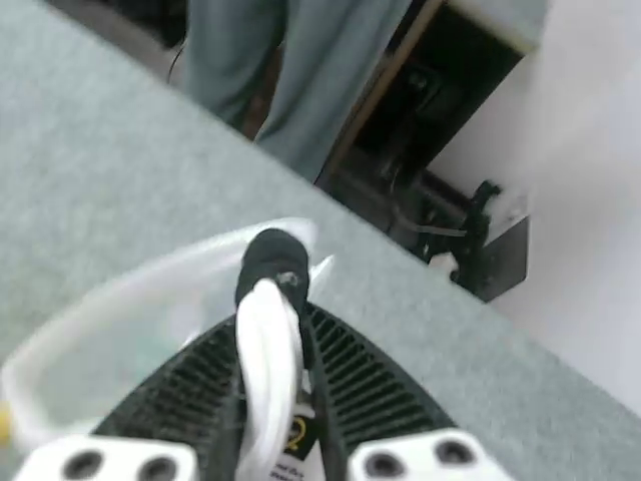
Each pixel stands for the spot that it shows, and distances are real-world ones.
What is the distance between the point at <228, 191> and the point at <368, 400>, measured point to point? 39.4 cm
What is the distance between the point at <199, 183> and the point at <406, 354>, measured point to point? 26.3 cm
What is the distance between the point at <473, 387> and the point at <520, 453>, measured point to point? 6.9 cm
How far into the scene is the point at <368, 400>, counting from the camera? 9.1 cm
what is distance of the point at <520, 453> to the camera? 42.1 cm
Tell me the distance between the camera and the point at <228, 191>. 46.0 cm
